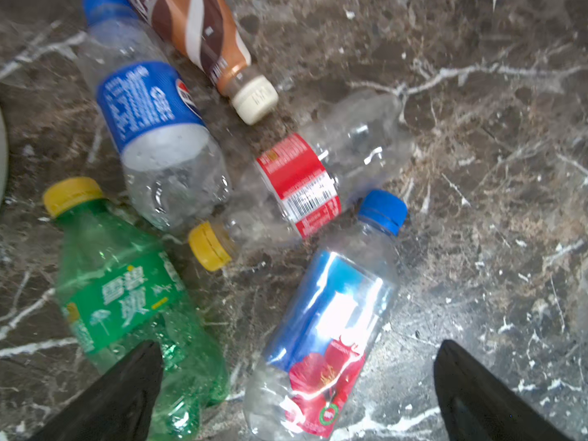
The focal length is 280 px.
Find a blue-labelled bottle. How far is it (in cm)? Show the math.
Pixel: (307, 370)
Opposite edges: (292, 301), (375, 339)
Size in pixels = sqrt((375 - 292)^2 + (339 - 301)^2) = 91 px
Actual size: about 5.5 cm
Distance from the camera = focal length * actual size / size in pixels = 280 * 5.5 / 91 = 16.9 cm
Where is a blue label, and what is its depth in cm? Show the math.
Pixel: (145, 102)
Opposite edges: (135, 63), (155, 128)
Size in pixels = sqrt((155 - 135)^2 + (128 - 63)^2) = 68 px
Actual size: about 4.0 cm
Distance from the camera = focal length * actual size / size in pixels = 280 * 4.0 / 68 = 16.5 cm
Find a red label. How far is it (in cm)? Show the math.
Pixel: (293, 168)
Opposite edges: (275, 145), (326, 223)
Size in pixels = sqrt((326 - 275)^2 + (223 - 145)^2) = 93 px
Actual size: about 5.6 cm
Distance from the camera = focal length * actual size / size in pixels = 280 * 5.6 / 93 = 16.9 cm
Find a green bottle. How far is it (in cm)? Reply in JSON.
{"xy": [123, 300], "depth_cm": 15.1}
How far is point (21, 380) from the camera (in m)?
0.197
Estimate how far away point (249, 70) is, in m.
0.193
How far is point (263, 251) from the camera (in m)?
0.218
